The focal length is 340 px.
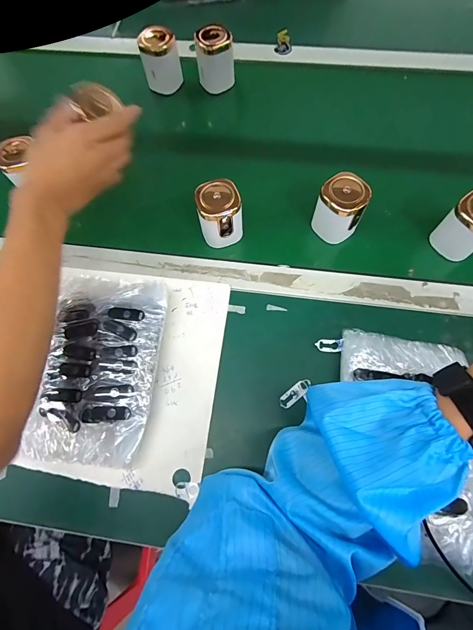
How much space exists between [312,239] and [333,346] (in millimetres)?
186

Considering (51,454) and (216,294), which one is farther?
(216,294)

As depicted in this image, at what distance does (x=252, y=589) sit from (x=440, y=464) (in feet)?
0.483

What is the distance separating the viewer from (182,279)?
1.466 ft

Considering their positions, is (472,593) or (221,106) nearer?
(472,593)

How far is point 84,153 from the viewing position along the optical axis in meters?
0.376

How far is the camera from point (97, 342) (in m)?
0.377

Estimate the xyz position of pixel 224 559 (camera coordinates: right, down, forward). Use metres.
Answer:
(-0.008, 0.165, 0.227)

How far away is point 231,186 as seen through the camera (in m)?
0.417

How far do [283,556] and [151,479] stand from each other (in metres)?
0.191

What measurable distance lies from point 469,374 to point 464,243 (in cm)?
25.1

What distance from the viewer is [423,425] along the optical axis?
0.239 m

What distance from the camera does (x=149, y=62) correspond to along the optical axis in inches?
21.37

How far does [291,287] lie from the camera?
17.31 inches

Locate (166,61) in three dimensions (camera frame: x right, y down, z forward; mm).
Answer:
(-113, -409, 540)

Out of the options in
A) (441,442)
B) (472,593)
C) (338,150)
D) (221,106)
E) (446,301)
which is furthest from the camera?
(221,106)

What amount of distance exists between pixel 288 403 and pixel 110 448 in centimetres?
19.9

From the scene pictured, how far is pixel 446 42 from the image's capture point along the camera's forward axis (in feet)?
2.449

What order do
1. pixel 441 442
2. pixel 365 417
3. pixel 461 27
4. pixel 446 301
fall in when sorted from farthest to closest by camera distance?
1. pixel 461 27
2. pixel 446 301
3. pixel 365 417
4. pixel 441 442

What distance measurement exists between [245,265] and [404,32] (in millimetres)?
750

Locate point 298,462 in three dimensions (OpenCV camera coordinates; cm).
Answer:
(5.1, 12.3, 27.9)

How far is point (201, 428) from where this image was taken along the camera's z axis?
0.383 metres
